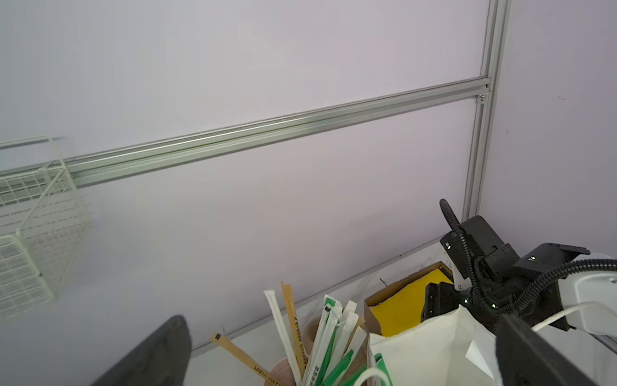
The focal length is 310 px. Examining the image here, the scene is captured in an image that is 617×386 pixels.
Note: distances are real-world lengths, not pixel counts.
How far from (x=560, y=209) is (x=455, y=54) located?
1.265 feet

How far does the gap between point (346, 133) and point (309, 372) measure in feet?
1.23

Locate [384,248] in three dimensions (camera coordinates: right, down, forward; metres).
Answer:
(0.196, 0.129, 0.781)

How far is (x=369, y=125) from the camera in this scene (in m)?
0.61

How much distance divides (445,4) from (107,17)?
558mm

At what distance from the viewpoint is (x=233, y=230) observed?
1.973 ft

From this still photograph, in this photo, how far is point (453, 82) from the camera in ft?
2.08

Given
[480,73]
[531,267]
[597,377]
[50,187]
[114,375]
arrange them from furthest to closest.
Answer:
1. [480,73]
2. [597,377]
3. [50,187]
4. [531,267]
5. [114,375]

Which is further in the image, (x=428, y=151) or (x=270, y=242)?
(x=428, y=151)

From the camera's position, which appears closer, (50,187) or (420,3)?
(50,187)

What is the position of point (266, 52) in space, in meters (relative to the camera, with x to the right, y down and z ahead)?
(-0.066, -0.208, 0.478)

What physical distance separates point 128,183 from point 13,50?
19.5 cm

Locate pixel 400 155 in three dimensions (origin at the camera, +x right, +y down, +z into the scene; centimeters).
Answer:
(21.1, -8.1, 67.0)

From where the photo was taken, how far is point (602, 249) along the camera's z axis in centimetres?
55.0

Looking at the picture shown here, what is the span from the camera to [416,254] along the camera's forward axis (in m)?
0.78

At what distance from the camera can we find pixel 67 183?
44.5 cm

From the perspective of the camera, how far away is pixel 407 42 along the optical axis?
556mm

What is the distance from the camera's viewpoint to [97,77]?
0.42 metres

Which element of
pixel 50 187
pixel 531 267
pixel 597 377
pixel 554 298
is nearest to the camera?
pixel 554 298

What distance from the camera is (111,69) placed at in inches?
16.75

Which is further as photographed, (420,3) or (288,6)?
(420,3)

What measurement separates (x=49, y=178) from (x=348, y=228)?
507 millimetres

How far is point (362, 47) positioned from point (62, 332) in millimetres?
668
